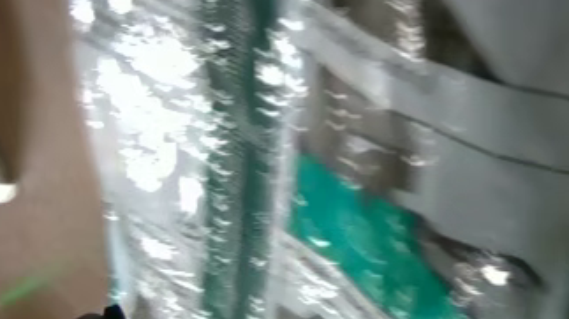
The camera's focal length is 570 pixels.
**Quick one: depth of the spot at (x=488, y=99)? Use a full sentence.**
In this image, the depth of the spot at (x=488, y=99) is roughly 0.082 m.

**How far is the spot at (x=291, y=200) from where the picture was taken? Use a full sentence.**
Along the camera's viewing axis, the spot at (x=291, y=200) is 0.121 m out.

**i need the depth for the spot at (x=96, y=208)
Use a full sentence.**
Measured from the camera, the spot at (x=96, y=208) is 0.206 m away.

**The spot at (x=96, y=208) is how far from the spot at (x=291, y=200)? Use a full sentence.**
Going straight from the spot at (x=291, y=200) to the spot at (x=96, y=208) covers 0.108 m.

